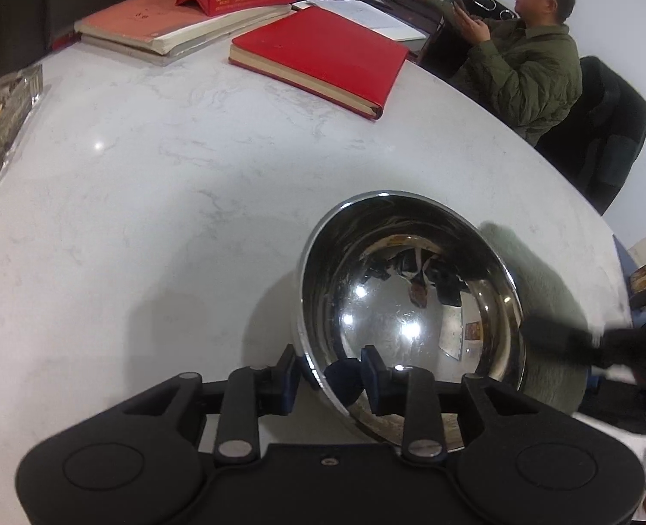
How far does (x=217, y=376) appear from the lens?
15.3 centimetres

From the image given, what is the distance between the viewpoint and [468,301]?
0.537ft

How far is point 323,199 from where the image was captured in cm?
23.2

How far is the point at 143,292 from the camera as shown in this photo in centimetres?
16.1

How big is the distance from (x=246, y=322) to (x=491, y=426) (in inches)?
5.42

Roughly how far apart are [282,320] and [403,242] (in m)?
0.08

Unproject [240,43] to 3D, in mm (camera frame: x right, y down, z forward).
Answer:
(-86, -228, 271)

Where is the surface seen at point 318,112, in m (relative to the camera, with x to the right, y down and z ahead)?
(-0.005, -0.143, 0.286)

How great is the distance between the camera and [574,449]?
46 millimetres

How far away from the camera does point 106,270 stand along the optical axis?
0.520 ft

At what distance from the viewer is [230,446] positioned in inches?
2.35

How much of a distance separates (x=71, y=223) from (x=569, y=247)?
0.53 meters

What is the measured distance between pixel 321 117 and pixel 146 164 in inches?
6.40

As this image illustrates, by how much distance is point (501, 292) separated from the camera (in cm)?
15.7

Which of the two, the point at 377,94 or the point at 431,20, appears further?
the point at 431,20

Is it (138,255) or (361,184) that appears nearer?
(138,255)

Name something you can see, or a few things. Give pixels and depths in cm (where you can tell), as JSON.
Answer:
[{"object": "white marble table", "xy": [151, 199], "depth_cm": 18.9}, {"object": "green jacket", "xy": [526, 70]}, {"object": "glass dish", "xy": [9, 121]}, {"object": "red book", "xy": [323, 61], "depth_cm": 30.4}, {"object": "shiny steel bowl", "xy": [410, 311], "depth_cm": 16.6}, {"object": "cloth", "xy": [552, 285]}]

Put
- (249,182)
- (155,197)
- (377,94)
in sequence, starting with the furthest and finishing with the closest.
1. (377,94)
2. (249,182)
3. (155,197)
